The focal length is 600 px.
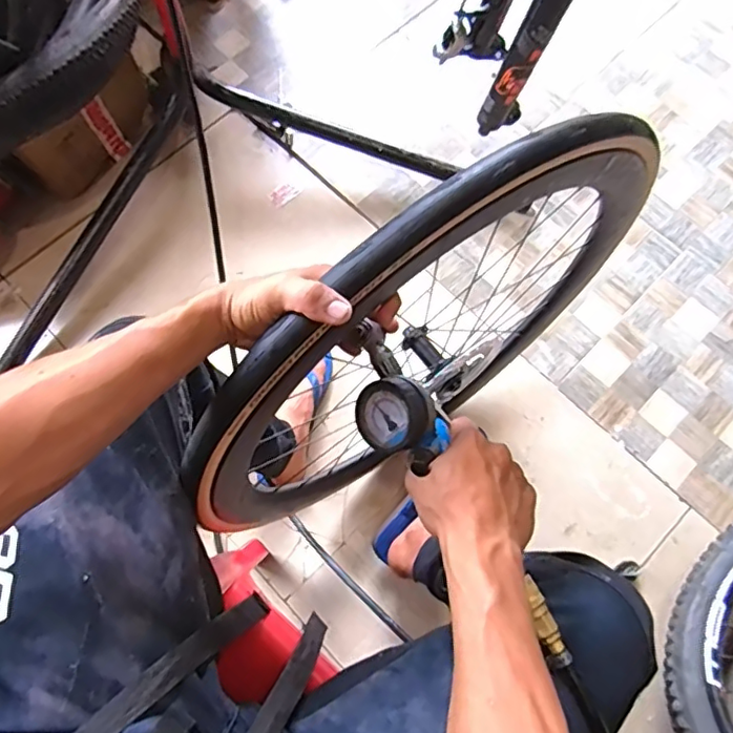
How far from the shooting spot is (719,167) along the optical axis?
1237mm

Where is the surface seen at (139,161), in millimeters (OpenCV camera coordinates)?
(-417, -377, 1093)

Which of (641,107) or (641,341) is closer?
(641,341)

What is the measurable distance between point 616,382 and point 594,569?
620 mm

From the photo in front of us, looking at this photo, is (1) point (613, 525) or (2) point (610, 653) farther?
(1) point (613, 525)

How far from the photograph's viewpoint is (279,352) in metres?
0.448

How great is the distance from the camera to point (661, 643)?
2.922ft

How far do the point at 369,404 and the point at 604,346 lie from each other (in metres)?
0.754

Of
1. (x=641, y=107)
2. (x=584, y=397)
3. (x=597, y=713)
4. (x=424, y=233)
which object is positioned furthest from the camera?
(x=641, y=107)

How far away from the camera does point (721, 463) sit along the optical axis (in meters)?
1.046

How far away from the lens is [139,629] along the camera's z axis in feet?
1.501

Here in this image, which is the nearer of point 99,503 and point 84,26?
point 99,503

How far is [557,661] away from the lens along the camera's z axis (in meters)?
0.478

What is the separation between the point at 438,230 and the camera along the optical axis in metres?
0.436

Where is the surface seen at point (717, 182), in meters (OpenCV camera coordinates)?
(0.721, -0.378, 1.222)

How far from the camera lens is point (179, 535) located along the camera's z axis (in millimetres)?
521

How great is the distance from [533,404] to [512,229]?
14.21 inches

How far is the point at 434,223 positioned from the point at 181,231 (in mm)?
871

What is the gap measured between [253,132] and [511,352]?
728 millimetres

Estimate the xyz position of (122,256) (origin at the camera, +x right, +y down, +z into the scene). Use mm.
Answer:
(-471, -212, 1150)

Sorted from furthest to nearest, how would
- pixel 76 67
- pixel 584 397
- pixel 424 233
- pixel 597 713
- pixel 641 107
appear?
pixel 641 107 → pixel 584 397 → pixel 76 67 → pixel 597 713 → pixel 424 233

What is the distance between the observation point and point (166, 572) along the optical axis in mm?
504

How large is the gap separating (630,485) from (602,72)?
2.896 feet
